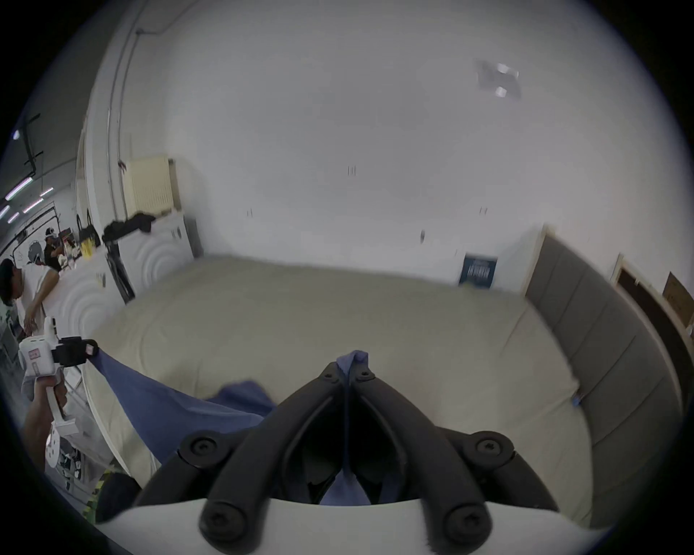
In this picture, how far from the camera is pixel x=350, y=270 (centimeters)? About 100.3 centimeters from the camera.
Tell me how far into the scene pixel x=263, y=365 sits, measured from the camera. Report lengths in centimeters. The camera is 50.7 centimeters from pixel x=263, y=365.
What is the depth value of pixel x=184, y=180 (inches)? About 45.0 inches.
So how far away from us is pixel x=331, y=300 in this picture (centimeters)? The camera is 78.2 centimeters from pixel x=331, y=300.
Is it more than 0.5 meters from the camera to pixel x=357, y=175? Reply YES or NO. YES.
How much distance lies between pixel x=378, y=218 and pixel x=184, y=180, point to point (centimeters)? Close to 150.6 centimeters.
